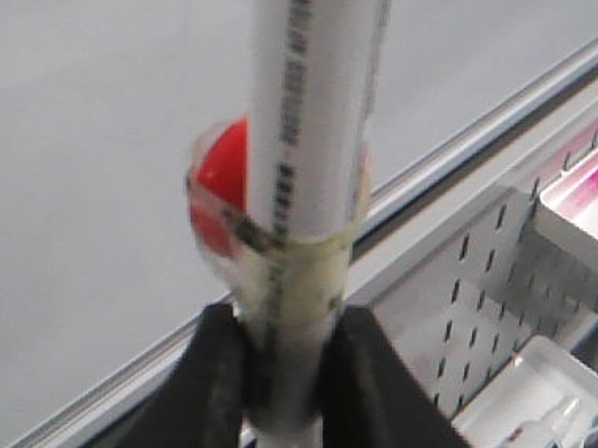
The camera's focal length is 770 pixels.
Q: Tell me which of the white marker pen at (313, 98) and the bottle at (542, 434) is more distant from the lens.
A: The bottle is further away.
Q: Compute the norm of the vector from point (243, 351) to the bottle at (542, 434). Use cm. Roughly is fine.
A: 61 centimeters or so.
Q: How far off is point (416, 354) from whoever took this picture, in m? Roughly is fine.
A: It's 0.54 meters away.
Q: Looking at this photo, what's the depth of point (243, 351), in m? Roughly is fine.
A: Estimated at 0.10 meters.
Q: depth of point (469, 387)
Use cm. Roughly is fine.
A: It's roughly 67 centimeters from the lens.
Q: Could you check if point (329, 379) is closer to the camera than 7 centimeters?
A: No.
